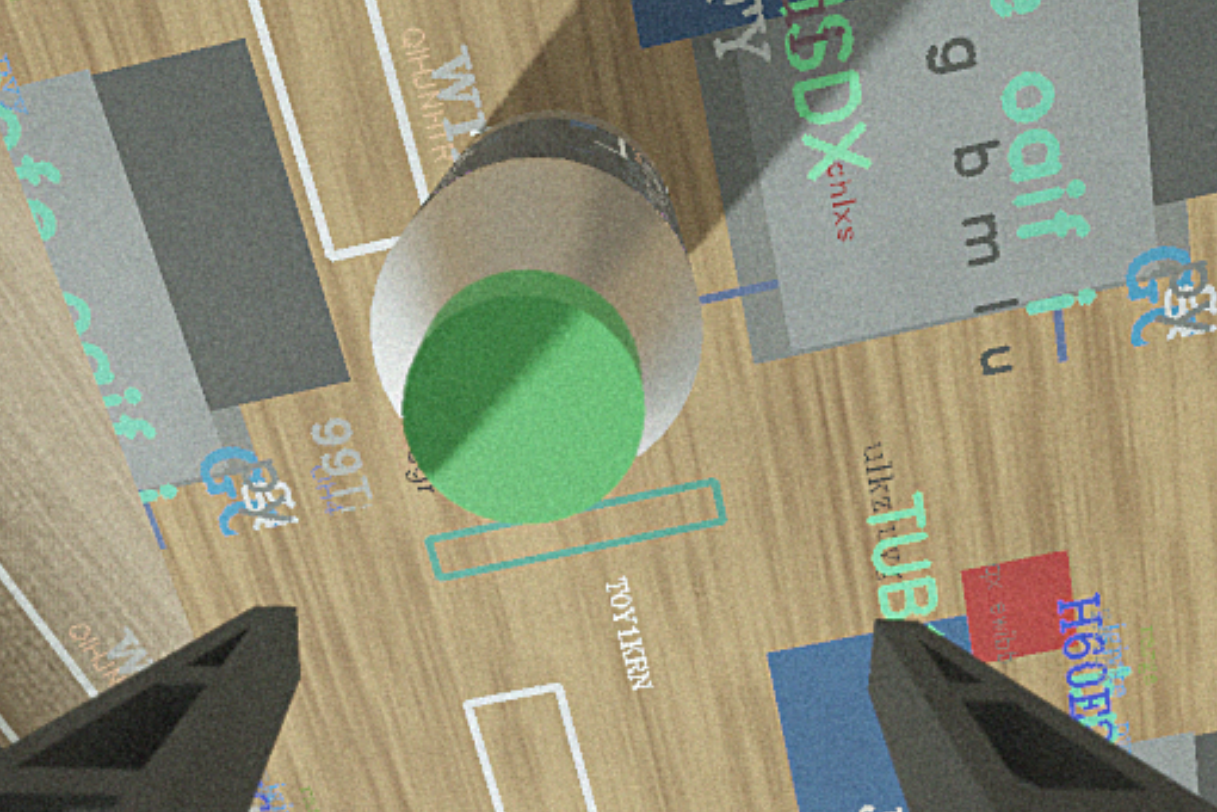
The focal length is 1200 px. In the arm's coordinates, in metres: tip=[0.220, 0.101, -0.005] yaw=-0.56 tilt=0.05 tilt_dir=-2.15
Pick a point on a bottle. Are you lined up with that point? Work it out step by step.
Bottle: at (538, 318)
Going straight down, the gripper lands at: (589, 476)
Error right in the picture ≈ -0.006 m
Error up in the picture ≈ 0.033 m
Picture right, in the arm's axes = (cos(yaw), sin(yaw)) = (cos(-0.56), sin(-0.56)) = (0.847, -0.531)
Picture up, in the arm's axes = (-sin(yaw), cos(yaw)) = (0.531, 0.847)
Move = error right · picture right + error up · picture up = -0.006 · (0.847, -0.531) + 0.033 · (0.531, 0.847) = (0.012, 0.031) m
Goal = tip + move = (0.220, 0.101) + (0.012, 0.031) = (0.232, 0.132) m
Distance to move = √(0.012² + 0.031²) = 0.033 m
Lined up (within 0.02 m)? 0.033 ≥ 0.02, so no
